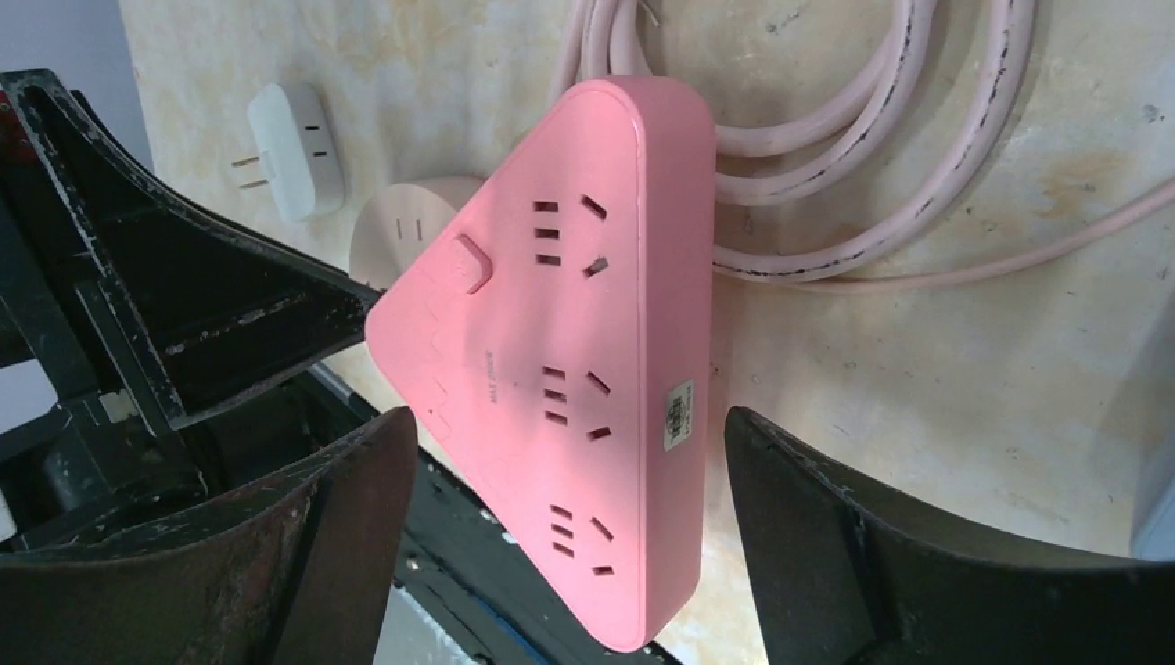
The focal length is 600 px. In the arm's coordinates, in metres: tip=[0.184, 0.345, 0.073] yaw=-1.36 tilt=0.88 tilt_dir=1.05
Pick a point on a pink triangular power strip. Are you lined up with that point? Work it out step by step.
Pink triangular power strip: at (541, 324)
Where the gripper would land, going straight down: (578, 415)
Gap right in the picture ≈ -0.012 m
Gap up in the picture ≈ 0.021 m
Picture right, in the arm's axes = (cos(yaw), sin(yaw)) = (cos(-1.36), sin(-1.36)) = (0.209, -0.978)
Picture up, in the arm's axes = (-sin(yaw), cos(yaw)) = (0.978, 0.209)
Move = gap right × picture right + gap up × picture up = -0.012 × (0.209, -0.978) + 0.021 × (0.978, 0.209) = (0.018, 0.016) m
Target = tip + move = (0.184, 0.345) + (0.018, 0.016) = (0.202, 0.361) m
Length of the move = √(0.018² + 0.016²) = 0.024 m
Lined up (within 0.02 m)? 0.024 ≥ 0.02, so no
